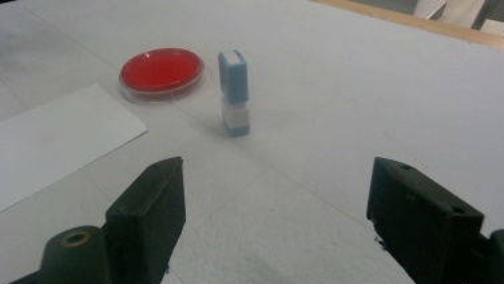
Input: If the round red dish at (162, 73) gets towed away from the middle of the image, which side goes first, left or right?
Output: Left
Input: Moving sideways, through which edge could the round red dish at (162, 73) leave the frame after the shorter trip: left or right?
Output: Left
